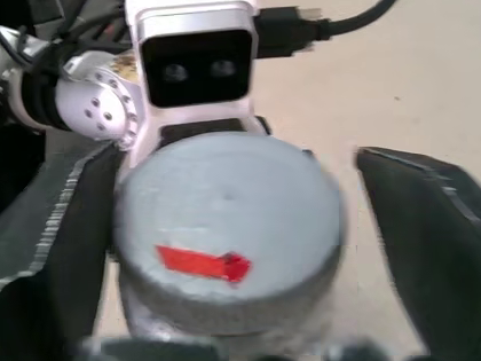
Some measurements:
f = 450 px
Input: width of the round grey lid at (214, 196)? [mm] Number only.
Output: 44
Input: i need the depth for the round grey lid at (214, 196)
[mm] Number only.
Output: 91
